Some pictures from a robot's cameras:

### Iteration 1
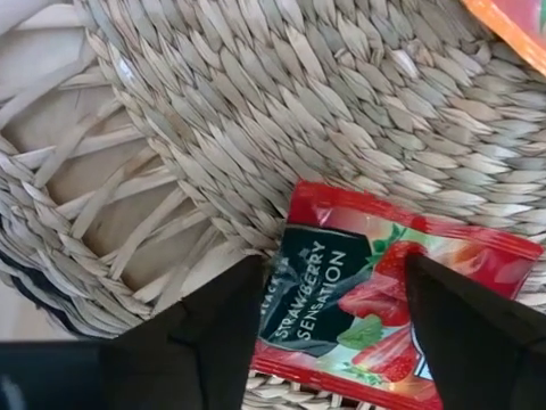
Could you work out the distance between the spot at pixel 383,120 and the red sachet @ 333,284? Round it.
About 4 centimeters.

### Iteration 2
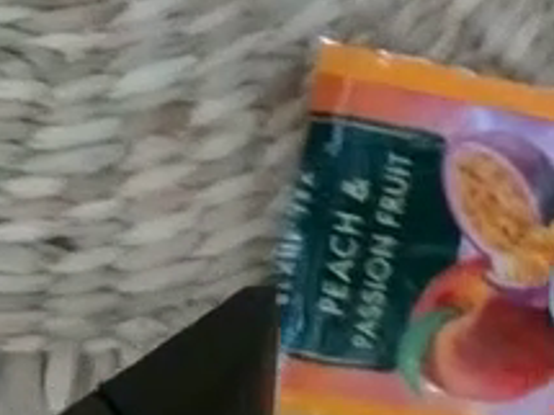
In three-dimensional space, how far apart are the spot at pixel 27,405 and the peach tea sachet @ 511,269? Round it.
About 9 centimeters.
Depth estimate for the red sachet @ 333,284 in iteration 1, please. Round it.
About 10 centimeters.
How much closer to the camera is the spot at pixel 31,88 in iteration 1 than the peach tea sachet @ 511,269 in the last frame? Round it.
4 centimeters.
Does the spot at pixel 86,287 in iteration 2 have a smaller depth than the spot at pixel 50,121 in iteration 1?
No.
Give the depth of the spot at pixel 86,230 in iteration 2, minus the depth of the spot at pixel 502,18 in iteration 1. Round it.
7 centimeters.
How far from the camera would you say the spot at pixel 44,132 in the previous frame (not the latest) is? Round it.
About 10 centimeters.
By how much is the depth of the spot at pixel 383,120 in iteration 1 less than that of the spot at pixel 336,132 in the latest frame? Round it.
5 centimeters.
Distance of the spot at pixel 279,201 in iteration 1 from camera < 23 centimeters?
Yes.
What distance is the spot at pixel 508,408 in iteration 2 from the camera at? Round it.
About 15 centimeters.
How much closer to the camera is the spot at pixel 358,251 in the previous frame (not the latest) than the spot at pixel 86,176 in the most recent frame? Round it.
5 centimeters.
